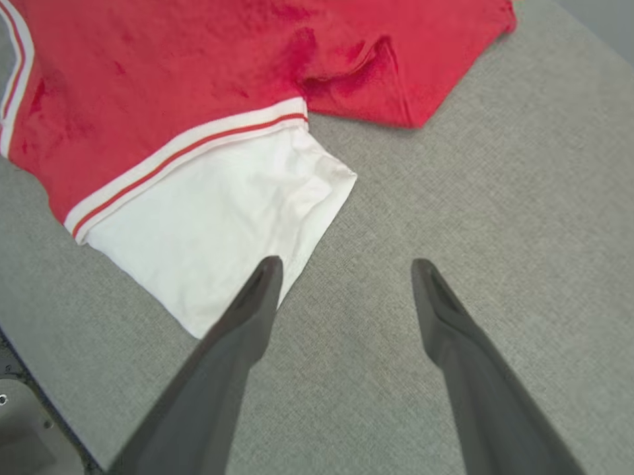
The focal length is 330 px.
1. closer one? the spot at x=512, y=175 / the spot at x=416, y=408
The spot at x=416, y=408.
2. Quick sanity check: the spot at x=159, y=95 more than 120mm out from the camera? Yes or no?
Yes.
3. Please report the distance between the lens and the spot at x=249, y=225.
195mm.
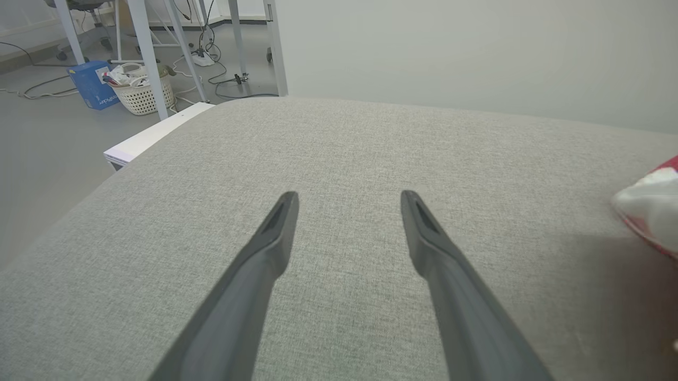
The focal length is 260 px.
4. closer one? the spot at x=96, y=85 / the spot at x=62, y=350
The spot at x=62, y=350.
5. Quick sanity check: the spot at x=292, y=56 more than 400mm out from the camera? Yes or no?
Yes.
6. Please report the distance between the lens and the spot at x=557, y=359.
132mm.
